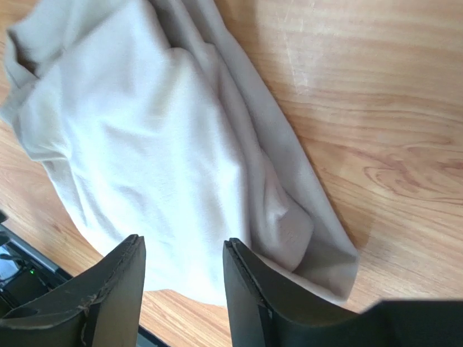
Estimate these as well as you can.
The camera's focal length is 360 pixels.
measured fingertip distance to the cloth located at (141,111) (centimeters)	7.7
